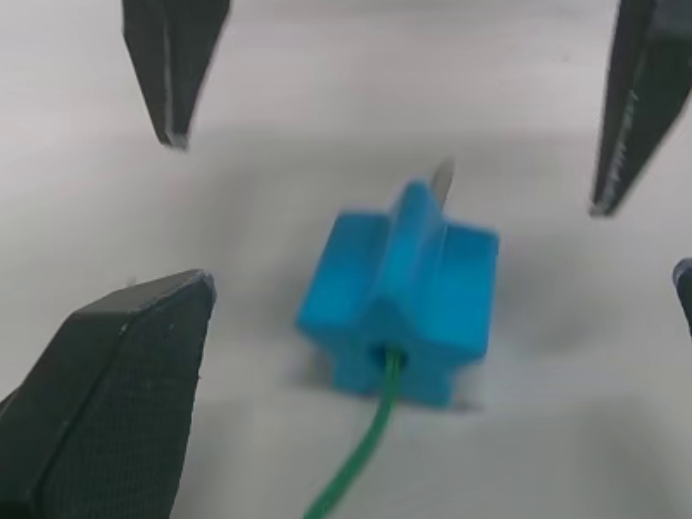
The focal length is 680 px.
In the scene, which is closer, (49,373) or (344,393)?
(49,373)

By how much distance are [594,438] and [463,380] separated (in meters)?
0.026

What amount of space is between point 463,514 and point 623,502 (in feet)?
0.085

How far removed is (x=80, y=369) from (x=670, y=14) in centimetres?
8.6

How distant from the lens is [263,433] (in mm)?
123

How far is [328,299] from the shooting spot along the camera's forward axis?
0.122m

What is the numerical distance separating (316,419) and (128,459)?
0.056m

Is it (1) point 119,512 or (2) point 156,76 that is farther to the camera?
(2) point 156,76

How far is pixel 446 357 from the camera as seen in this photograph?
11.6 cm

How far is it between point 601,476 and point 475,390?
0.027 m

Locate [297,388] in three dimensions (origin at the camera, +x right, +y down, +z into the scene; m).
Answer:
(-0.009, 0.024, 0.130)

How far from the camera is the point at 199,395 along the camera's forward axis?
12.9cm

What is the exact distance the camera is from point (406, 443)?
0.400 feet

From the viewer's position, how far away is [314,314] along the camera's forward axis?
12.0 centimetres

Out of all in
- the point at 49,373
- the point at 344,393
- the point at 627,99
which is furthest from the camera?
the point at 344,393

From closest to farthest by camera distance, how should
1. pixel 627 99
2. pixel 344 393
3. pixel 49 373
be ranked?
pixel 49 373
pixel 627 99
pixel 344 393

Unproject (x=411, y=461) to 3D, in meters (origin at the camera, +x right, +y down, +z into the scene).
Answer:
(0.011, 0.035, 0.120)

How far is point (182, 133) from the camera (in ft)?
0.389

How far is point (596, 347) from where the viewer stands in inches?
5.20

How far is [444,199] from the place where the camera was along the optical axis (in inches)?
6.18

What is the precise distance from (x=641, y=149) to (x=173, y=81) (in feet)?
0.248

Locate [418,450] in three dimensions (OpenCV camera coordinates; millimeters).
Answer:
(13, 34, 121)
